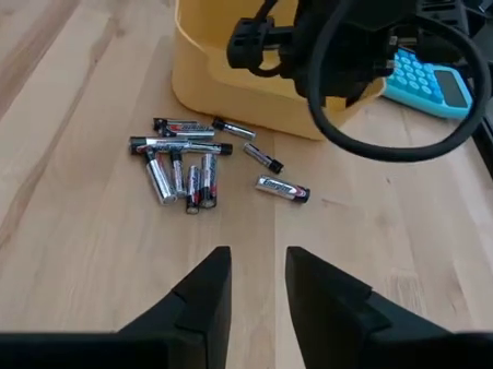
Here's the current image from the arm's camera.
Prompt: From the middle of the image, which direction, left or right, should a sideways sweep go so that it reaches the border having never met the silvery battery seen at (x=155, y=170)?
Response: right

Prompt: Between saying the silvery battery seen at (x=155, y=170) is on the photo's right and saying it is on the photo's left, which is accurate, the second or the first?
Response: the second

